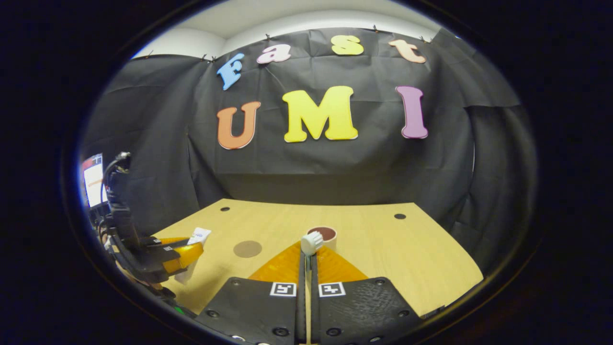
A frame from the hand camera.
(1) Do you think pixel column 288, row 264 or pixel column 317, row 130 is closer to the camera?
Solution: pixel column 288, row 264
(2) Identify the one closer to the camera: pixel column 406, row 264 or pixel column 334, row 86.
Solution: pixel column 406, row 264
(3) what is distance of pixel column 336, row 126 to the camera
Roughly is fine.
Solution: 660 millimeters
